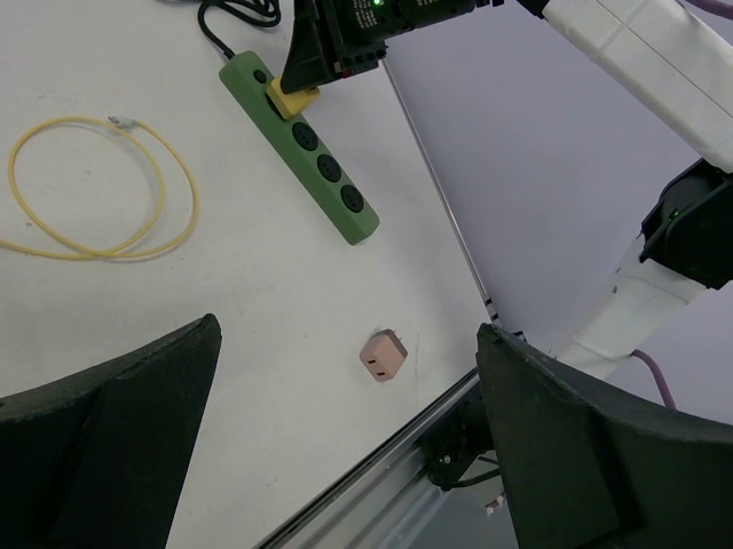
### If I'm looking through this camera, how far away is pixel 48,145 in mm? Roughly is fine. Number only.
334

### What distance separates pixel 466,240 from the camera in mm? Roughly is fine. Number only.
851

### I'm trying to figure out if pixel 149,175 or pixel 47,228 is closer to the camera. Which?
pixel 47,228

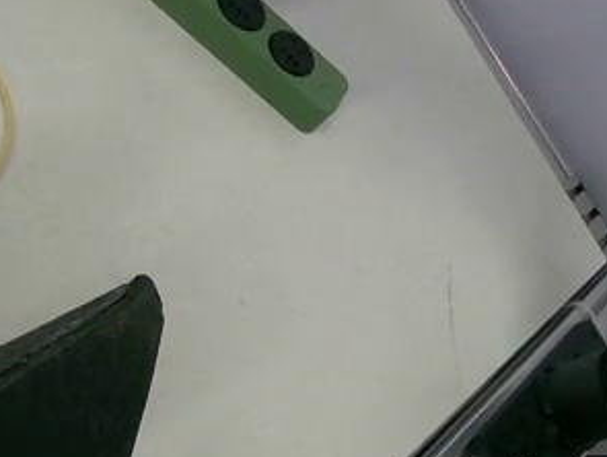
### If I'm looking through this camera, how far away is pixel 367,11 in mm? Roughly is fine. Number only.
690

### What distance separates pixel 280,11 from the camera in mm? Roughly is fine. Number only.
622

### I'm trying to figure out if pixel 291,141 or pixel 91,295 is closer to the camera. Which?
pixel 91,295

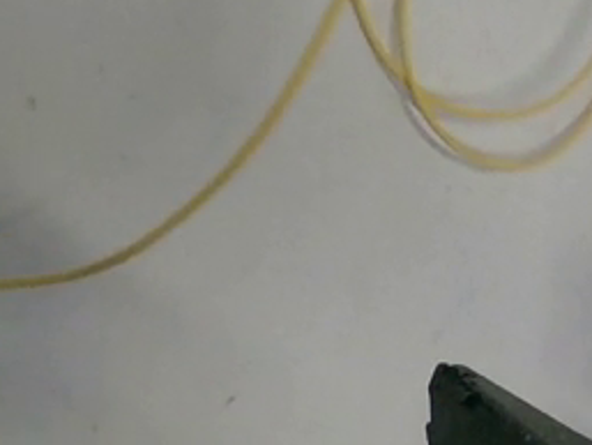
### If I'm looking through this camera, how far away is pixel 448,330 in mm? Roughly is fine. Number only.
422

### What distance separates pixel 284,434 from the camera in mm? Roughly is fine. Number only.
385

